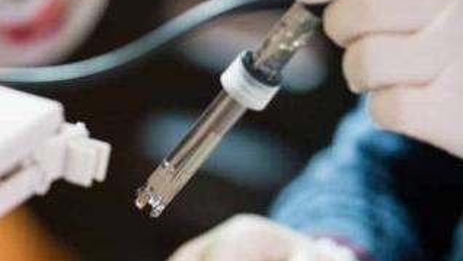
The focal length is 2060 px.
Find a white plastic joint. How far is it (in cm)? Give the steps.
Position in the image: (246, 86)
Edges: (226, 69), (267, 104)
Span in pixels = √((267 − 226)² + (104 − 69)²) = 54 px
Real span ≈ 2.3 cm
Depth = focal length × real span / span in pixels = 2060 × 2.3 / 54 = 87.7 cm
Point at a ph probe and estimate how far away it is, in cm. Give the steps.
Position in the image: (230, 105)
Edges: (143, 209), (312, 9)
Span in pixels = √((312 − 143)² + (209 − 9)²) = 262 px
Real span ≈ 11.0 cm
Depth = focal length × real span / span in pixels = 2060 × 11.0 / 262 = 86.5 cm
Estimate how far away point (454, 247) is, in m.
1.34
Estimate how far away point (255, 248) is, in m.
1.08
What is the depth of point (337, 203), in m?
1.29
